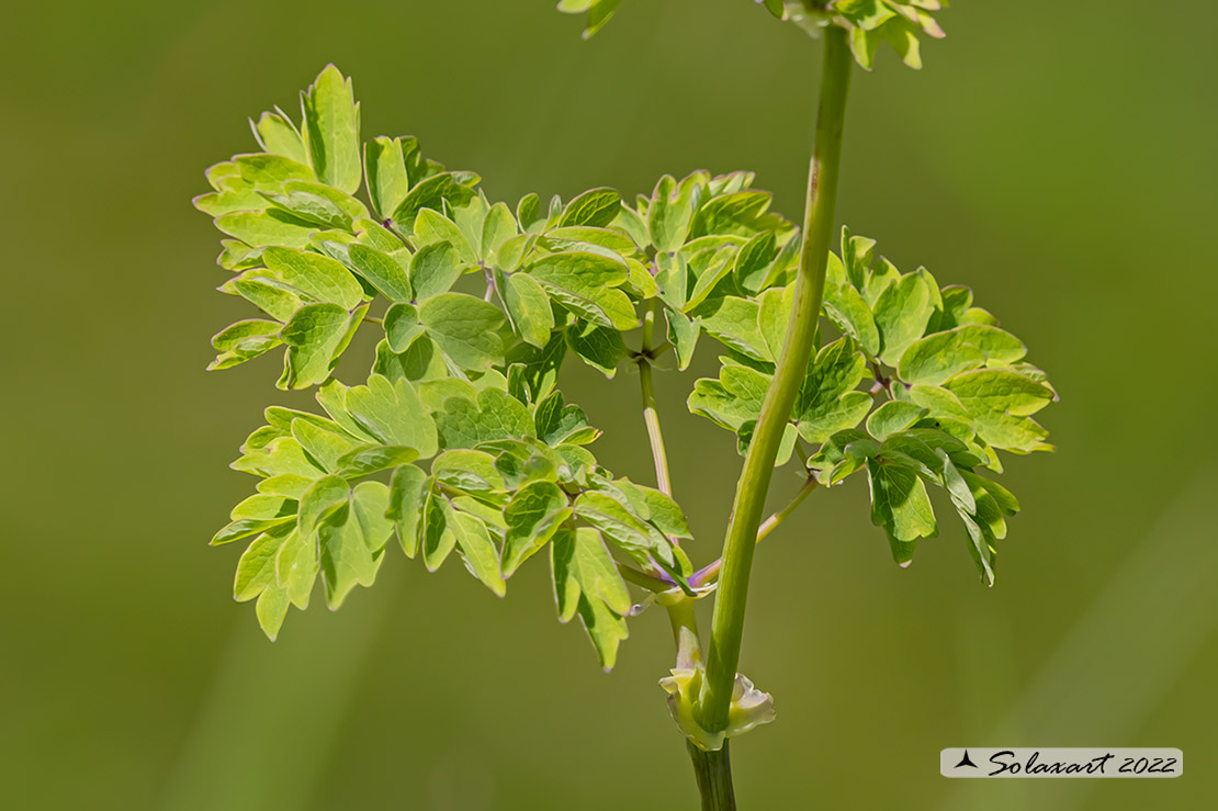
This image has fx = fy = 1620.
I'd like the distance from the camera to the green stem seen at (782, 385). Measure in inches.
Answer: ~9.5 in.
